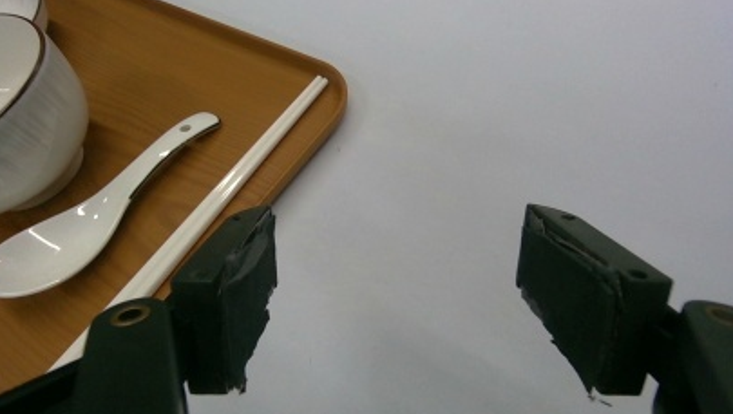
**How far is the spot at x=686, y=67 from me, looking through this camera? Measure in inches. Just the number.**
8.7

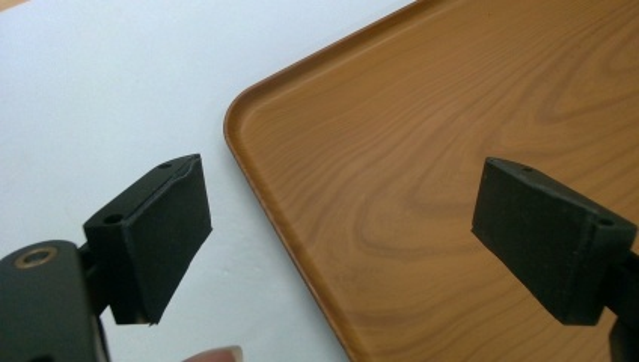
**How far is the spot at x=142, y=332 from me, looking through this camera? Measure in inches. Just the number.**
7.0

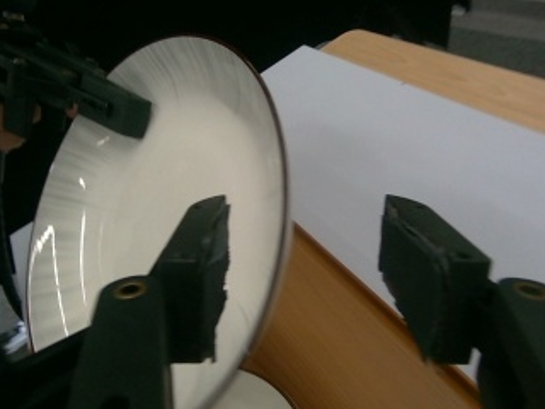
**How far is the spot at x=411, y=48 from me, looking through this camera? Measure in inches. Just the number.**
20.4

